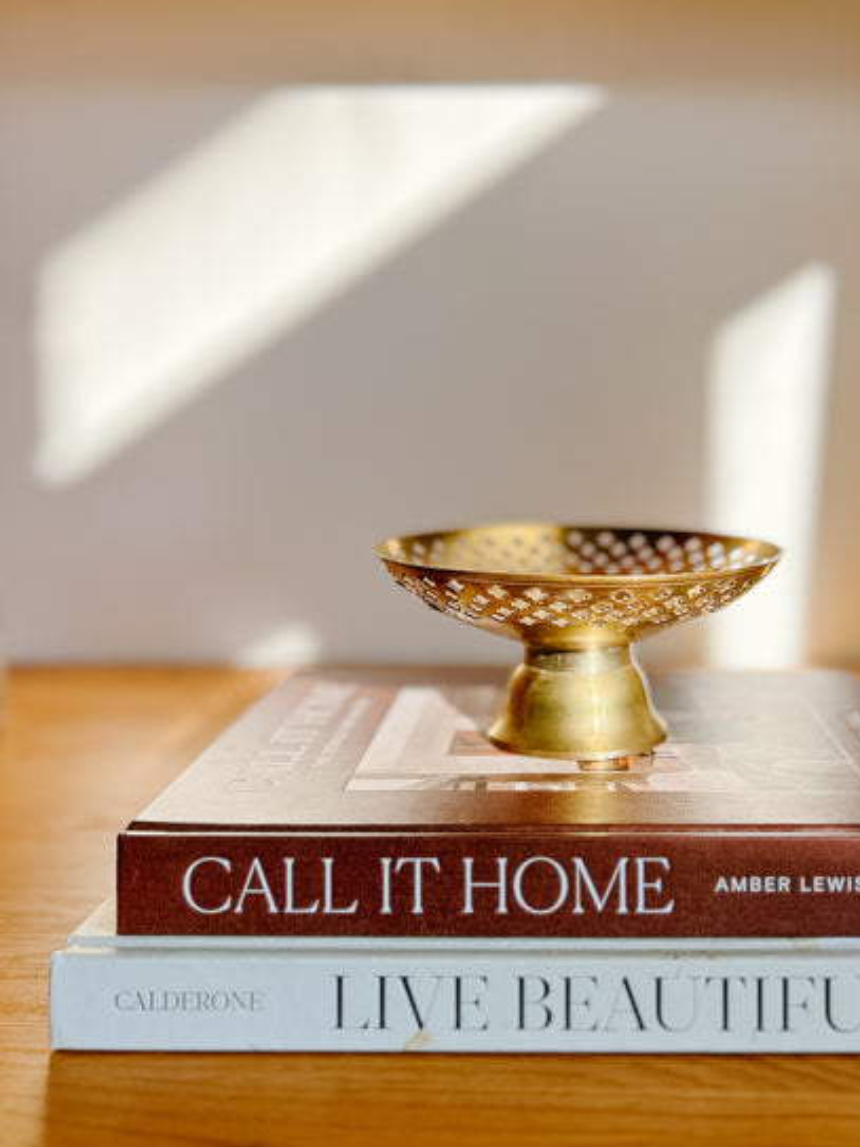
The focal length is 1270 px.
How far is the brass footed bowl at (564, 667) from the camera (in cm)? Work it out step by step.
Opposite edges: (378, 547), (778, 560)
True size ≈ 17.9 cm
Size in pixels = √((778 − 378)² + (560 − 547)²) = 400 px
Distance = focal length × true size ÷ size in pixels = 1270 × 17.9 ÷ 400 = 56.8 cm
